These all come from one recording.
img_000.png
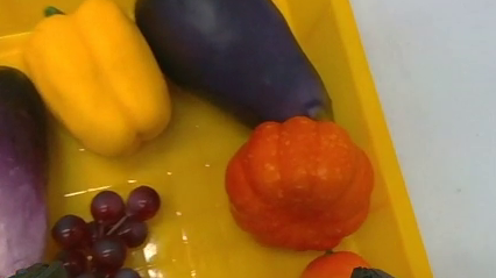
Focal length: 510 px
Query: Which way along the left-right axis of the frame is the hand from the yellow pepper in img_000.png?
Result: Right.
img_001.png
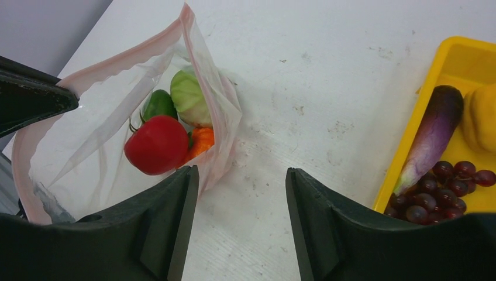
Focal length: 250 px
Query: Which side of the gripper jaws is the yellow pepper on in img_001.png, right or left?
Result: Right.
